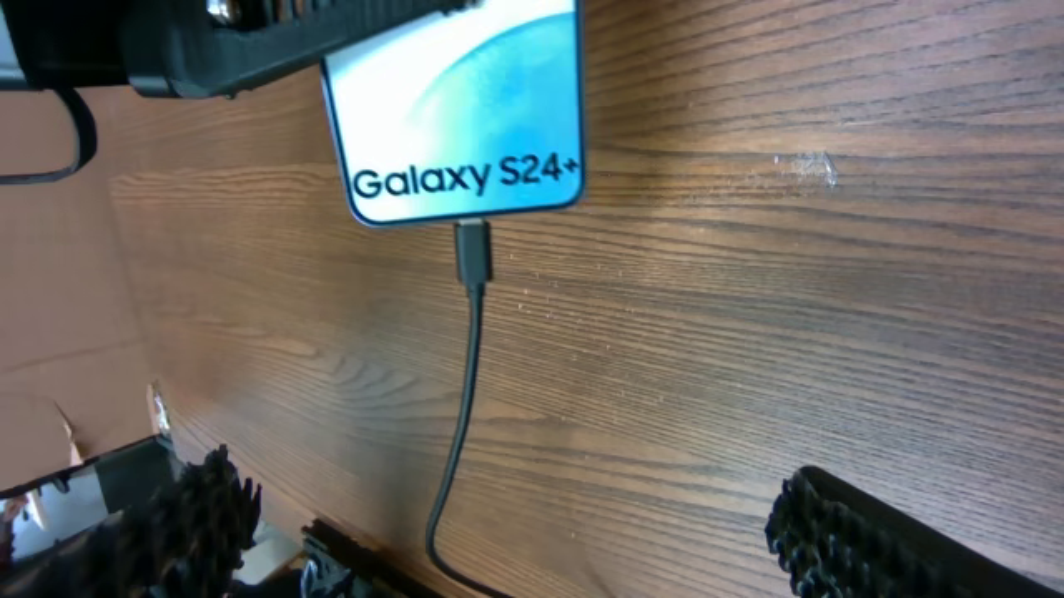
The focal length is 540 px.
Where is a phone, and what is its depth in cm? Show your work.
Pixel: (456, 90)
Edges: (332, 122), (582, 100)
Span in pixels = sqrt((582 - 332)^2 + (122 - 100)^2) = 251 px
True span ≈ 7.2 cm
Distance from the camera = focal length * true span / span in pixels = 540 * 7.2 / 251 = 15.5 cm
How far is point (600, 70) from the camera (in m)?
0.26
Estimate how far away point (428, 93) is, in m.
0.15
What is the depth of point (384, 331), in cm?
41.7
